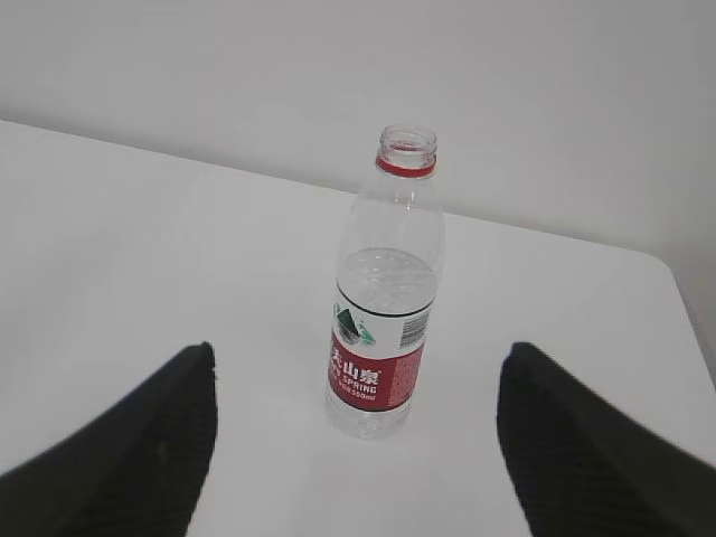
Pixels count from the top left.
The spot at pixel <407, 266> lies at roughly 0.309 meters from the camera.
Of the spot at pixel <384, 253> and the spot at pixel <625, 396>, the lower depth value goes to the spot at pixel <384, 253>.
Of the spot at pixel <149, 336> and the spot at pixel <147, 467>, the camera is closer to the spot at pixel <147, 467>.
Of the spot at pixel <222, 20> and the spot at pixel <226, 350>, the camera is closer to the spot at pixel <226, 350>.
